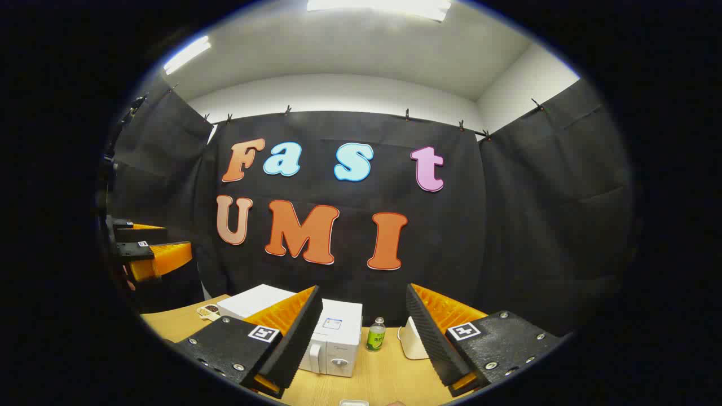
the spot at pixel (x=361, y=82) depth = 1430 mm
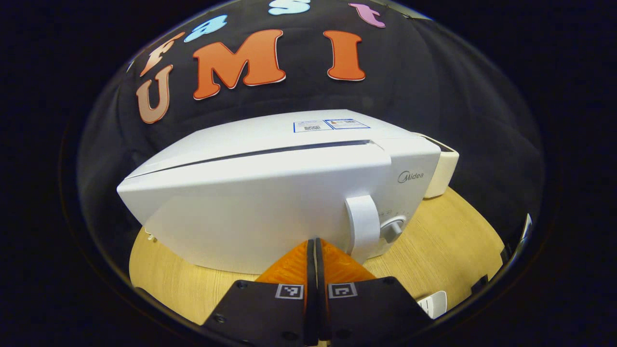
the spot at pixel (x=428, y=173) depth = 122 mm
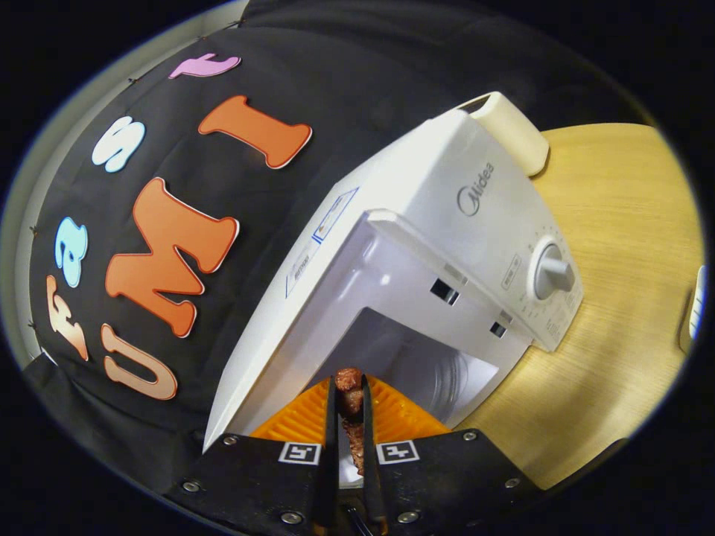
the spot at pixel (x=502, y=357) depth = 194 mm
